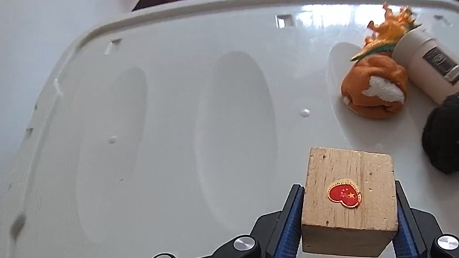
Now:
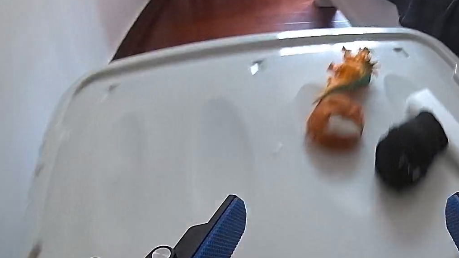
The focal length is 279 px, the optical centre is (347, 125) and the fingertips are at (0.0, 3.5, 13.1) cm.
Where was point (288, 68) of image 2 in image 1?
[319, 25]
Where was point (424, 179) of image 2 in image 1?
out of view
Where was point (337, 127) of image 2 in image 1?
[379, 91]
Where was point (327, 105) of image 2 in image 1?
[367, 66]
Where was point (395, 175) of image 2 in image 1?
[450, 153]
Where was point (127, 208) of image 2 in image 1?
[122, 175]
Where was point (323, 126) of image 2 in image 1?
[362, 89]
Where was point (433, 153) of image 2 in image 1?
out of view
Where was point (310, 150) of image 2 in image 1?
[343, 116]
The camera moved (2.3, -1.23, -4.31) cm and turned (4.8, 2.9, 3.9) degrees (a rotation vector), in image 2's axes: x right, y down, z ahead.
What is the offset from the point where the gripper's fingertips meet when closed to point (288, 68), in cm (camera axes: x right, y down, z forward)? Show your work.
In image 1: (319, 25)
Lens distortion: too large to triangulate
Depth ~ 35.9 cm
Right of the camera ~ -7.9 cm
Down from the camera ~ -7.5 cm
From the fingertips = (right, down, depth) - fingertips = (-7.9, -7.5, 35.9) - (0.0, 3.5, 13.1) = (-7.9, -11.0, 22.8) cm
If I closed now, would that point be between the fingertips? no
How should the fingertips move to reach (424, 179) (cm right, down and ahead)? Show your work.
In image 1: out of view, so can't triangulate
Depth ~ 26.6 cm
Right of the camera ~ 7.7 cm
Down from the camera ~ 5.4 cm
From the fingertips = (right, down, depth) - fingertips = (7.7, 5.4, 26.6) - (0.0, 3.5, 13.1) = (7.7, 1.9, 13.5) cm
If I closed now, would that point be between the fingertips? no
